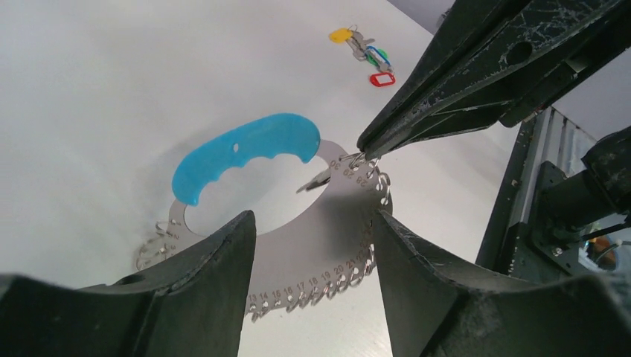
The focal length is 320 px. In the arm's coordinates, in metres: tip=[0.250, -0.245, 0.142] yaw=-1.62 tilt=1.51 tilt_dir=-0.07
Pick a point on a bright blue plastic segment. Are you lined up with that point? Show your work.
Bright blue plastic segment: at (283, 133)
Spot straight below the gripper: (284, 258)
Error right in the picture ~ -0.012 m
Error up in the picture ~ 0.073 m
Picture right, in the arm's axes = (cos(yaw), sin(yaw)) = (cos(-1.62), sin(-1.62)) = (-0.049, -0.999)
Picture up, in the arm's axes = (-sin(yaw), cos(yaw)) = (0.999, -0.049)
Move = error right * picture right + error up * picture up = -0.012 * (-0.049, -0.999) + 0.073 * (0.999, -0.049) = (0.074, 0.008) m
New position = tip + move = (0.250, -0.245) + (0.074, 0.008) = (0.324, -0.237) m
Length of the move = sqrt(0.074**2 + 0.008**2) = 0.074 m
Lined up (within 0.02 m)? 0.074 >= 0.02, so no
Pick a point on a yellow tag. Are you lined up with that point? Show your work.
Yellow tag: at (340, 35)
Spot straight below the gripper: (284, 258)
Error right in the picture ~ 0.089 m
Error up in the picture ~ 0.413 m
Picture right, in the arm's axes = (cos(yaw), sin(yaw)) = (cos(-1.62), sin(-1.62)) = (-0.049, -0.999)
Picture up, in the arm's axes = (-sin(yaw), cos(yaw)) = (0.999, -0.049)
Move = error right * picture right + error up * picture up = 0.089 * (-0.049, -0.999) + 0.413 * (0.999, -0.049) = (0.408, -0.109) m
New position = tip + move = (0.250, -0.245) + (0.408, -0.109) = (0.658, -0.354) m
Length of the move = sqrt(0.408**2 + (-0.109)**2) = 0.422 m
Lined up (within 0.02 m)? 0.422 >= 0.02, so no
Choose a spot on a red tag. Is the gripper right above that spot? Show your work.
Red tag: at (382, 79)
Spot straight below the gripper: (284, 258)
Error right in the picture ~ 0.154 m
Error up in the picture ~ 0.332 m
Picture right, in the arm's axes = (cos(yaw), sin(yaw)) = (cos(-1.62), sin(-1.62)) = (-0.049, -0.999)
Picture up, in the arm's axes = (-sin(yaw), cos(yaw)) = (0.999, -0.049)
Move = error right * picture right + error up * picture up = 0.154 * (-0.049, -0.999) + 0.332 * (0.999, -0.049) = (0.324, -0.170) m
New position = tip + move = (0.250, -0.245) + (0.324, -0.170) = (0.574, -0.415) m
Length of the move = sqrt(0.324**2 + (-0.170)**2) = 0.366 m
Lined up (within 0.02 m)? 0.366 >= 0.02, so no
